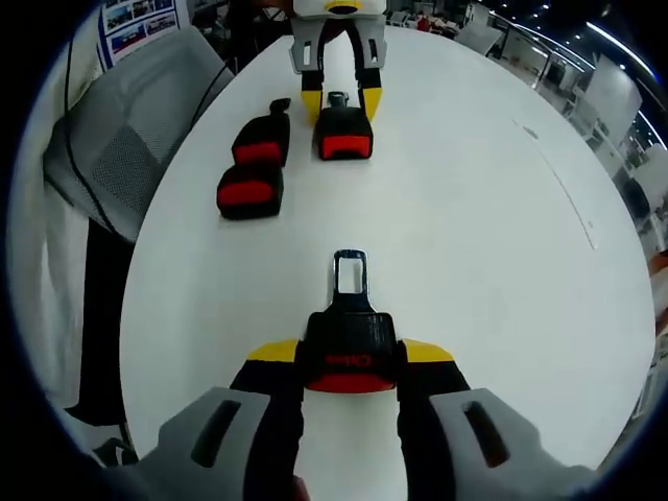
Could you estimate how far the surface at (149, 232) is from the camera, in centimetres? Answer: 16.3 centimetres
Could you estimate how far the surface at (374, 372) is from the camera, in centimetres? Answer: 9.7 centimetres
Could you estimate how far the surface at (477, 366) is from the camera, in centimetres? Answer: 11.7 centimetres
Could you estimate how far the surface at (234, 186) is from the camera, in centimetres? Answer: 14.6 centimetres
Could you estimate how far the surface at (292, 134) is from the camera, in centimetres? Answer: 22.5 centimetres
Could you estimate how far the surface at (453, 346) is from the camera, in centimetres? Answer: 12.6 centimetres
